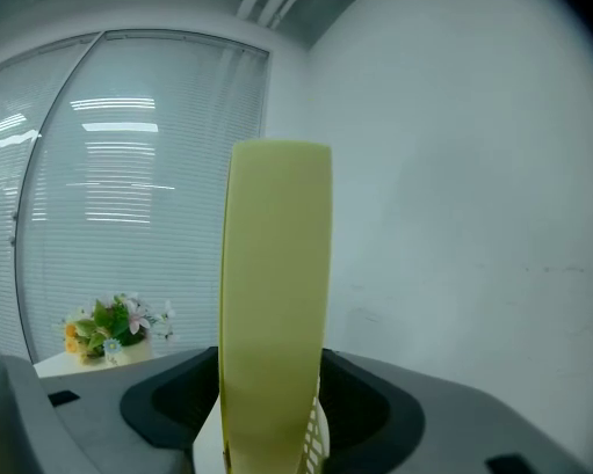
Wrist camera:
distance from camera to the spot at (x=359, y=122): 67.8 centimeters
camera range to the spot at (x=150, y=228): 54.2 centimeters
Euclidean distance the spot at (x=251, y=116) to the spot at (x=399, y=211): 83.2 centimeters
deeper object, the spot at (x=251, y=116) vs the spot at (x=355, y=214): The spot at (x=251, y=116)
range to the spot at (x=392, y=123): 54.7 centimeters
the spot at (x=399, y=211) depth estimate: 51.5 centimeters
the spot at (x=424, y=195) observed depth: 45.4 centimeters
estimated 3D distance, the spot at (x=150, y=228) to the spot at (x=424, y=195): 93.0 centimeters
